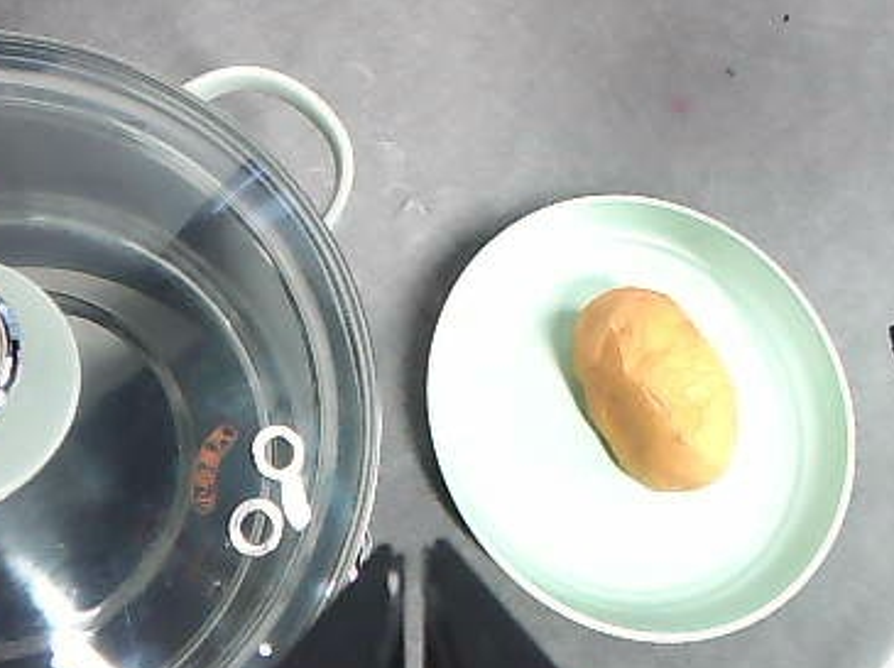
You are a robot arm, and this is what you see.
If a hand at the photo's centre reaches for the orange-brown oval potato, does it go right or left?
Right.
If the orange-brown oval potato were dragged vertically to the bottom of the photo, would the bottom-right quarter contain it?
Yes.
